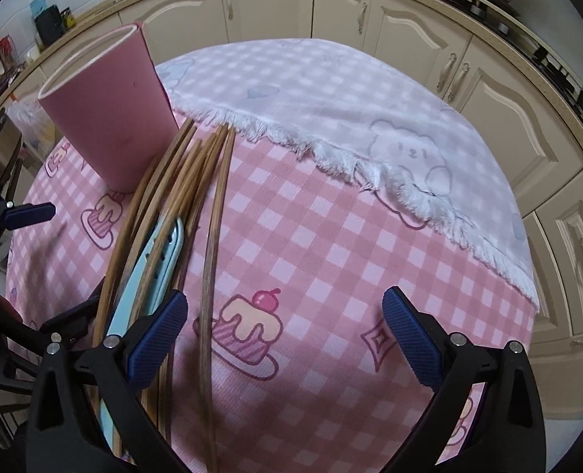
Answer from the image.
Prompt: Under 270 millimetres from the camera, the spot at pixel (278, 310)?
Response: yes

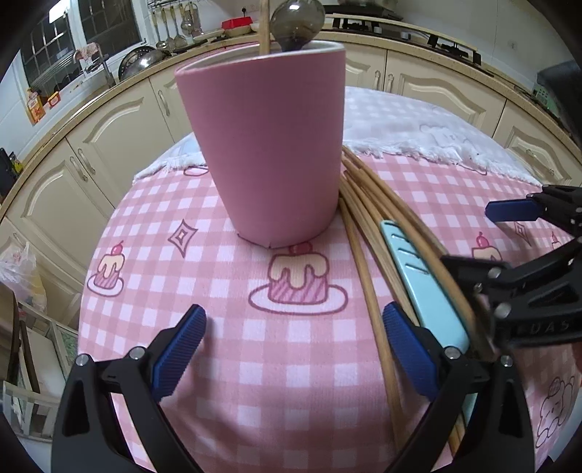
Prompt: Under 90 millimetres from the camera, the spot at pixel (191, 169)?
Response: no

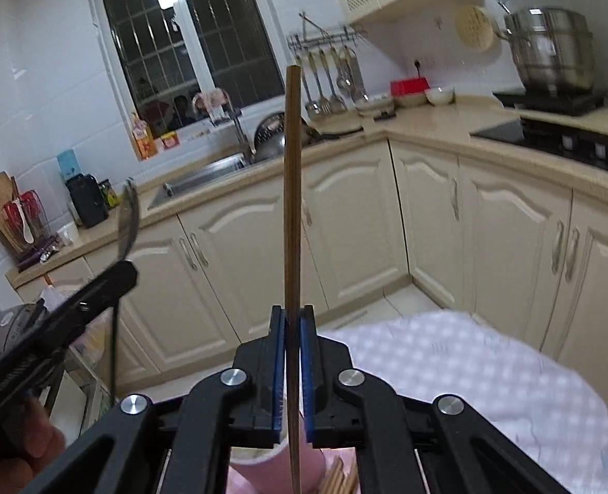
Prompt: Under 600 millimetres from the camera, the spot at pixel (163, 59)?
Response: no

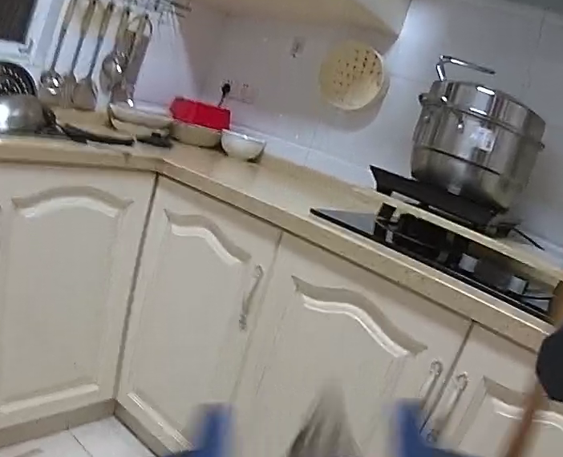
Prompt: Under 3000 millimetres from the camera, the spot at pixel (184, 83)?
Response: yes

